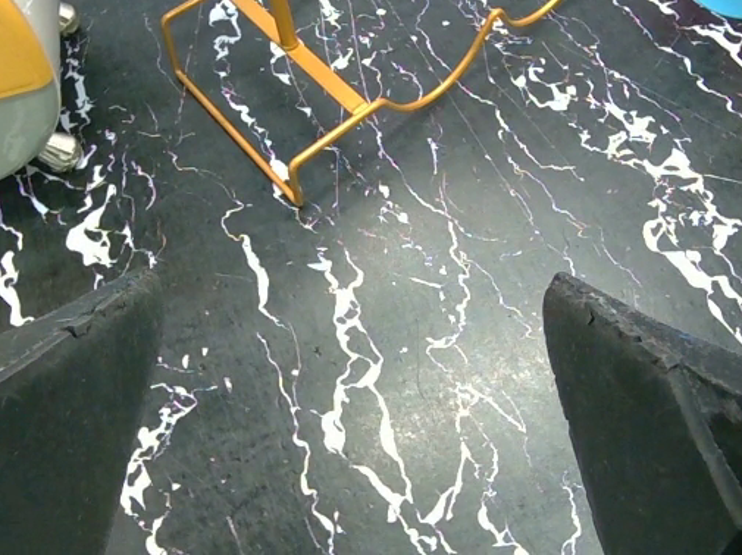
**Question:** Horizontal alignment with the rack near <275, 22> requires moving which way, left or right?
**Answer:** left

**Question:** how far do I still have to push forward to be even with the rack near <275, 22>
Use centimeters. Number only.
**Answer:** 24.7

